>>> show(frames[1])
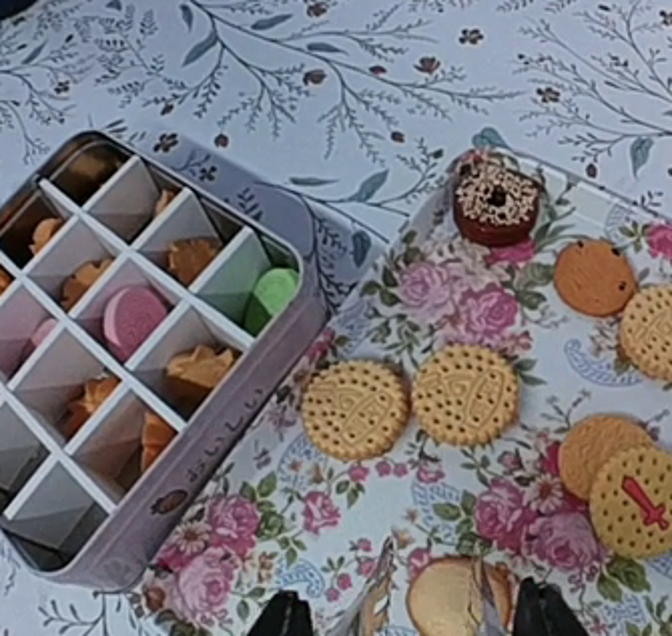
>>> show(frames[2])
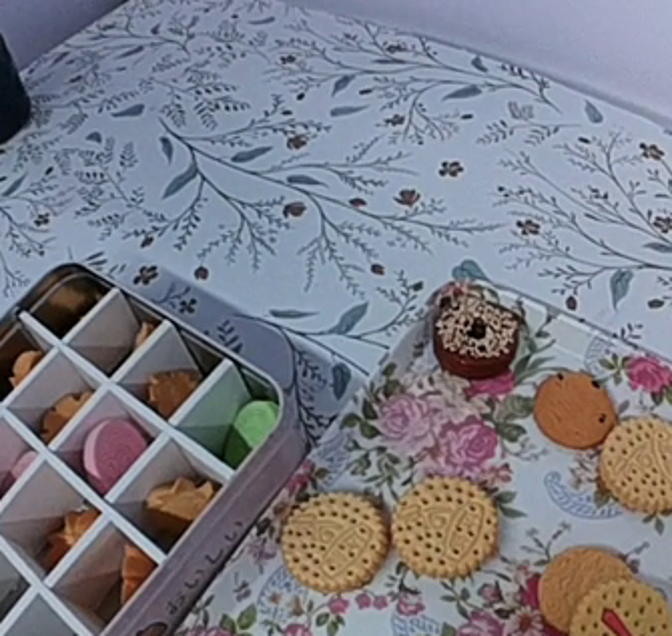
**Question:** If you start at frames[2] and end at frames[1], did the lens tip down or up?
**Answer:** Down

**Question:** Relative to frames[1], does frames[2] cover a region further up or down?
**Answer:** Up

